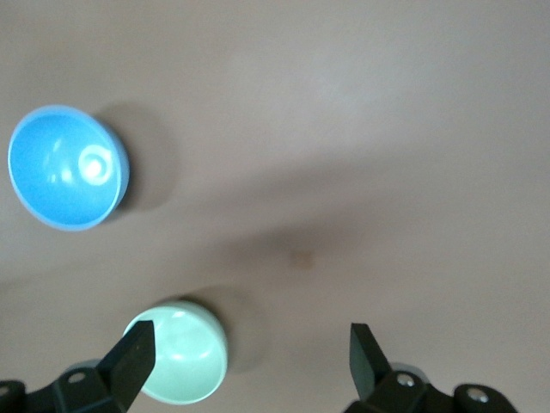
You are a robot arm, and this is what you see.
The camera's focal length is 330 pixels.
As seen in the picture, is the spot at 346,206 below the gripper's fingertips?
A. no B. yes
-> A
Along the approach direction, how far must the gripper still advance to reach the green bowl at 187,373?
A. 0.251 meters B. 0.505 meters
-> A
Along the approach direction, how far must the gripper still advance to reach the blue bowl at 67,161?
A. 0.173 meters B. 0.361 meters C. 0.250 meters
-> C
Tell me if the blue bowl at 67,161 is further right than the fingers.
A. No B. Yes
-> A
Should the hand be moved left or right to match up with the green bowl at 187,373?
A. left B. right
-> A
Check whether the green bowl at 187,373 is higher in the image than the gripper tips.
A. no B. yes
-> A
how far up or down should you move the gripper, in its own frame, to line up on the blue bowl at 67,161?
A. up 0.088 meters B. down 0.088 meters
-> A
